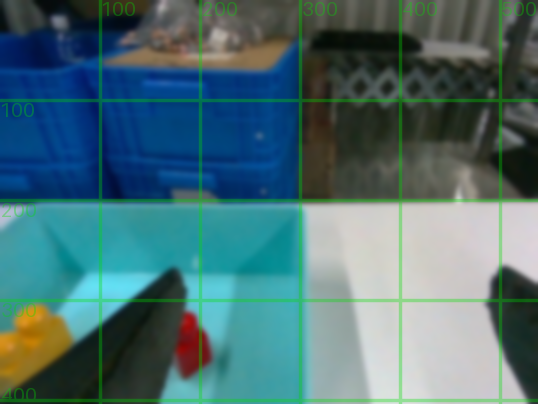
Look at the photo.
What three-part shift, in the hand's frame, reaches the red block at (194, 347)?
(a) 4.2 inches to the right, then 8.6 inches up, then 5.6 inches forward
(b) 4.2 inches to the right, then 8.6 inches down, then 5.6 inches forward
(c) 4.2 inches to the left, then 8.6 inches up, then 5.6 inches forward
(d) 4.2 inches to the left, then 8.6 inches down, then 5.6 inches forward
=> d
